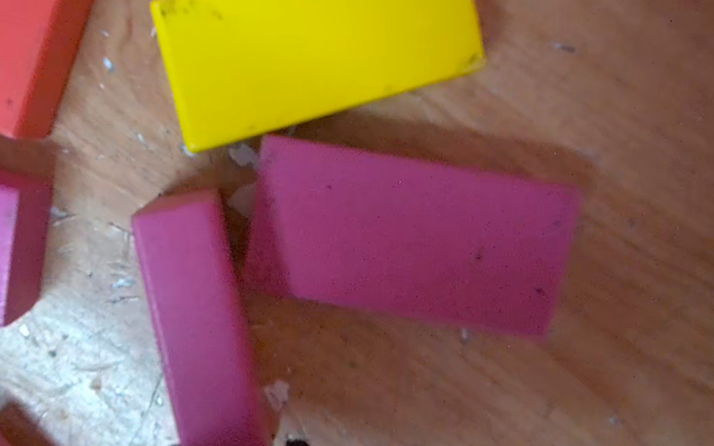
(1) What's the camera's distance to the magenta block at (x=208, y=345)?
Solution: 8.2 centimetres
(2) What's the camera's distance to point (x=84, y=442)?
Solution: 10.8 centimetres
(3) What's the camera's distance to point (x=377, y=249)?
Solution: 9.7 centimetres
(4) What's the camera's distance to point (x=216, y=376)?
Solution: 8.3 centimetres
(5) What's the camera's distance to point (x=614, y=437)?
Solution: 12.8 centimetres
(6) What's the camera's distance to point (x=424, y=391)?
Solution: 11.9 centimetres
